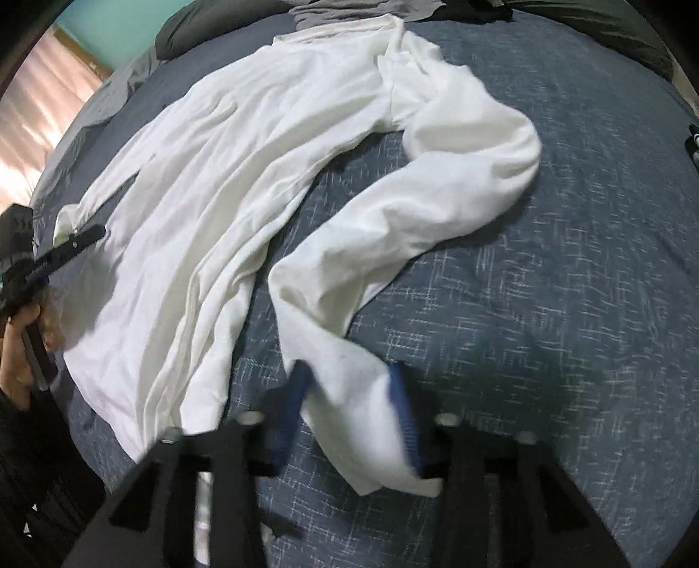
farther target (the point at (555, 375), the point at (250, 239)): the point at (250, 239)
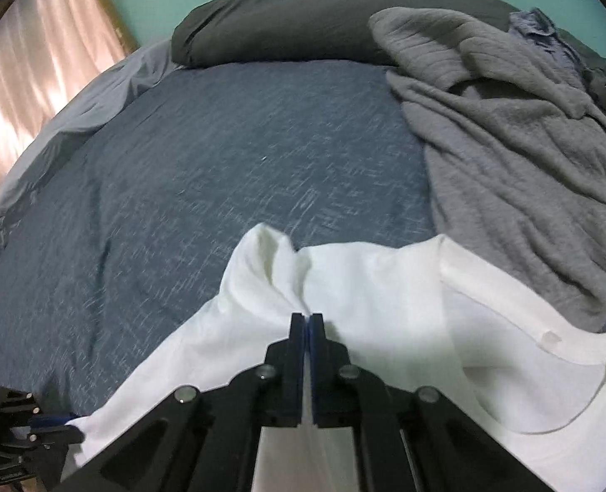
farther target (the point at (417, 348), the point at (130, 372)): the point at (130, 372)
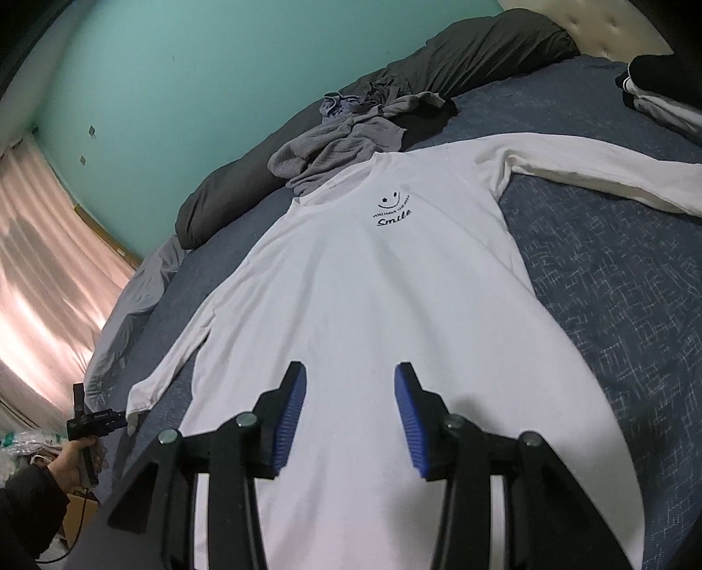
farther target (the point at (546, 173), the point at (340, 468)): the point at (546, 173)
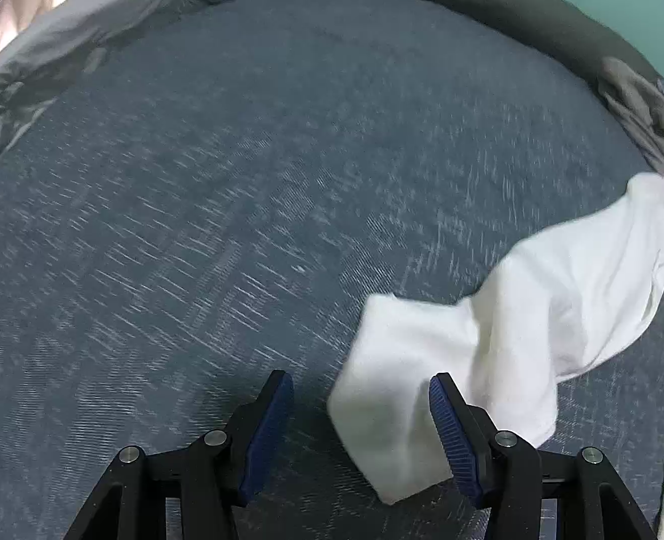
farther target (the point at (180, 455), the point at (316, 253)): the point at (316, 253)
